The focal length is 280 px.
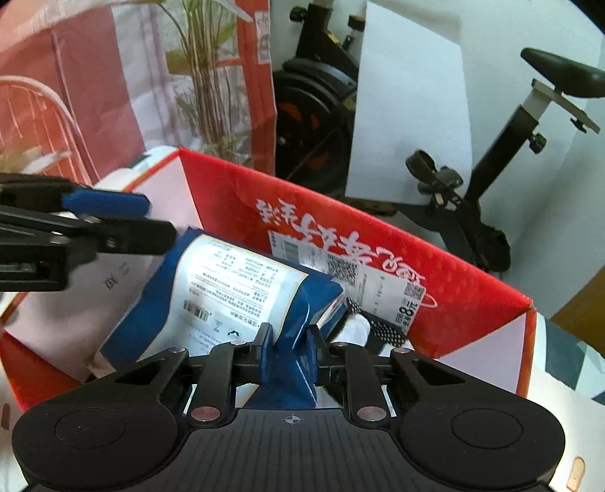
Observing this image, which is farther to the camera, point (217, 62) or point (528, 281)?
point (528, 281)

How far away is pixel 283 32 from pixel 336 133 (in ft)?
1.176

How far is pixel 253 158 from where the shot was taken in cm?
75.8

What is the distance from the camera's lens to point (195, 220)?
280 millimetres

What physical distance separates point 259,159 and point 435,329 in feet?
2.382

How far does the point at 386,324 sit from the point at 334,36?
2.470 ft

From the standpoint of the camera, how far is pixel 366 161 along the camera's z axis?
64.1 cm

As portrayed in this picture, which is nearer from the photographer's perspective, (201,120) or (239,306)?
(239,306)

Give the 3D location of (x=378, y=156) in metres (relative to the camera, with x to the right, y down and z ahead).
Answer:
(0.218, -0.265, 0.627)

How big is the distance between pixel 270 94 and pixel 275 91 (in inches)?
4.73

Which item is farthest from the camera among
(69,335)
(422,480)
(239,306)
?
(69,335)

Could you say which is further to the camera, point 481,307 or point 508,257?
point 508,257

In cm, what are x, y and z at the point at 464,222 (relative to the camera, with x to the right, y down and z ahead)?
(53.1, -12.9, 72.7)

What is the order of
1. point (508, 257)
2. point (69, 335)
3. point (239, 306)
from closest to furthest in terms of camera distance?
1. point (239, 306)
2. point (69, 335)
3. point (508, 257)

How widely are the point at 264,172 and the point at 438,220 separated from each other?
55.1 cm

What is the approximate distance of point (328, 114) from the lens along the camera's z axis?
719 millimetres

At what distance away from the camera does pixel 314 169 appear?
899 mm

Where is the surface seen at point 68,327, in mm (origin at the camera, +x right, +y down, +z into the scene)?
(-186, 52, 182)

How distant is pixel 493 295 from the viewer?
0.143m

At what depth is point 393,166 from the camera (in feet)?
2.077

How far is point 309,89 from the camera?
2.286ft

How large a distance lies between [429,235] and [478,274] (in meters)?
0.803

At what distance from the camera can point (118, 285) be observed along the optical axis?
22.1cm
